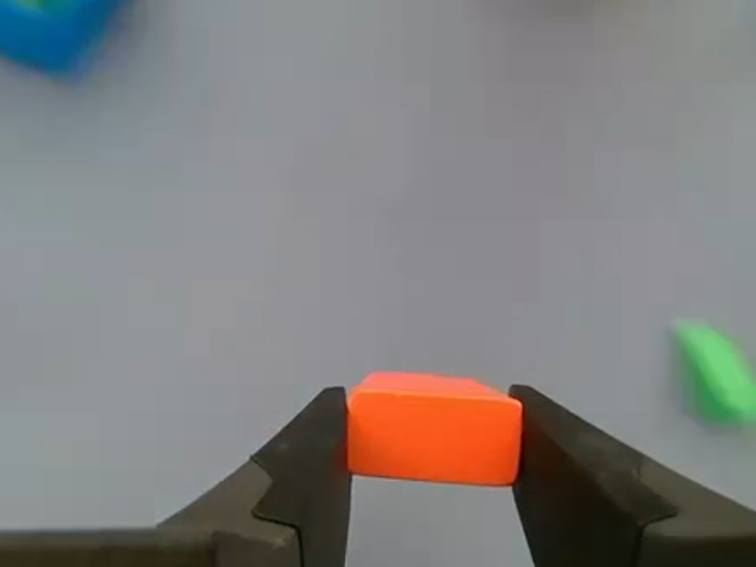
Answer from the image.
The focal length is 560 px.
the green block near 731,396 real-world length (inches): 2.7
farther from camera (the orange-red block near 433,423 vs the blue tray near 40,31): blue tray
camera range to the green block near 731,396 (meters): 0.311
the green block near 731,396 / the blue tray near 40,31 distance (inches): 16.1
